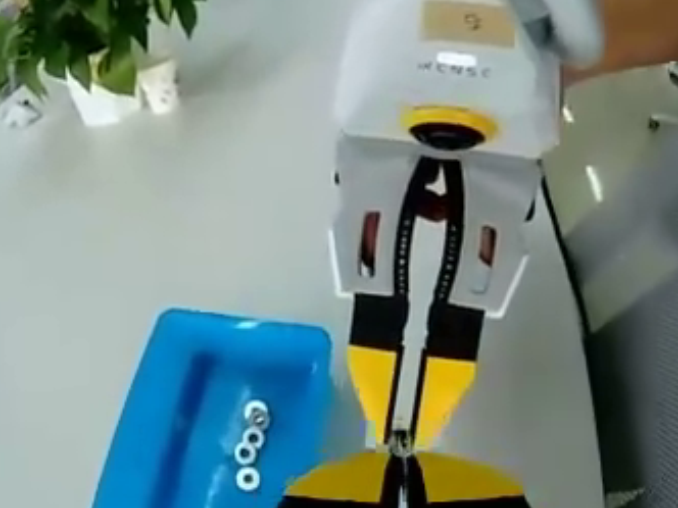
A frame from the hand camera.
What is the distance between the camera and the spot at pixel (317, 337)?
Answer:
26.0 centimetres
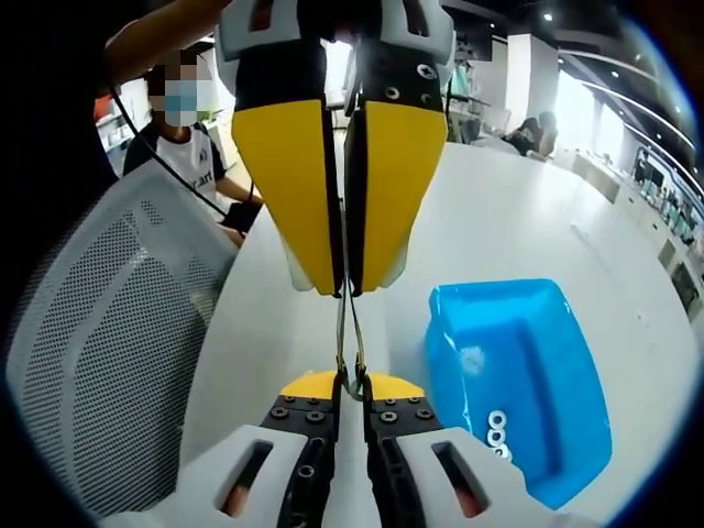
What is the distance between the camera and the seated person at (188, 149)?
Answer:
51.6 centimetres
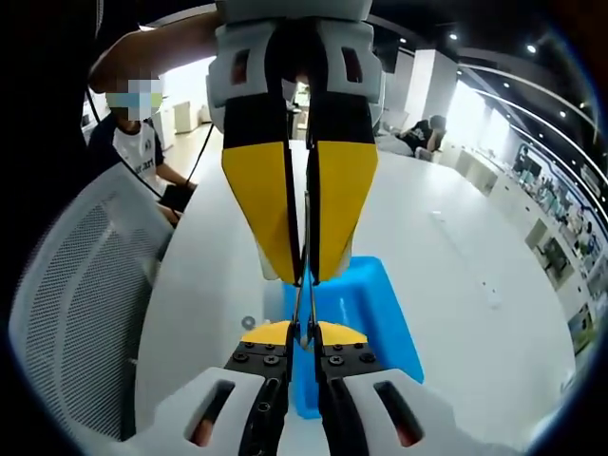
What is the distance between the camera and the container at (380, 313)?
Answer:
21.6 centimetres
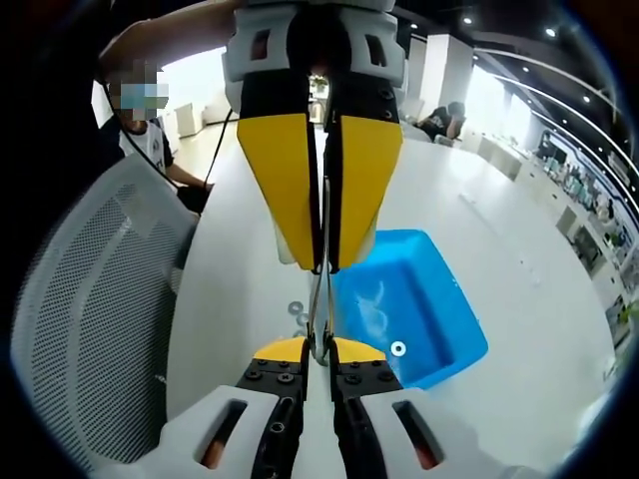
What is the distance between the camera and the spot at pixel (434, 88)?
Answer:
259.4 centimetres
